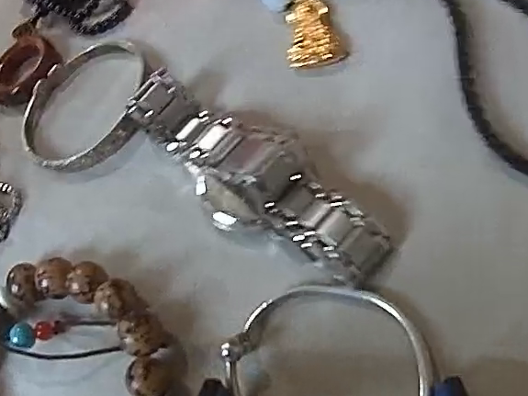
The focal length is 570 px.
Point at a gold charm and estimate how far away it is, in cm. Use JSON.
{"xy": [313, 39], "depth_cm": 16.0}
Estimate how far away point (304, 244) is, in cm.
13.7
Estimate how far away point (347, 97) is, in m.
0.154
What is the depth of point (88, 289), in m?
0.136
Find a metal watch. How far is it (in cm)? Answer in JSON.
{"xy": [252, 175], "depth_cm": 13.4}
